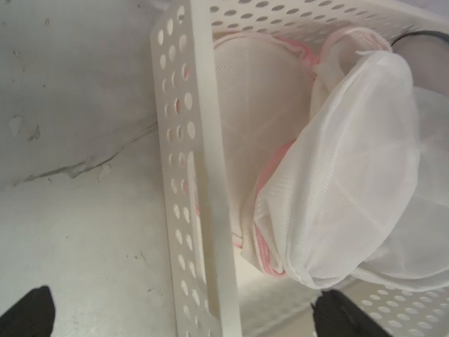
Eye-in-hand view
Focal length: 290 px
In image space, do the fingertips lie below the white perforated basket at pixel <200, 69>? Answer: yes
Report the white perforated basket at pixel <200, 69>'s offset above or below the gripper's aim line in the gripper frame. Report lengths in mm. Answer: up 58
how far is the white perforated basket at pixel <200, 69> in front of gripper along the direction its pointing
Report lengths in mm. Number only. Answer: 68
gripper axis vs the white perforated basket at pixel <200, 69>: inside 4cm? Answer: no
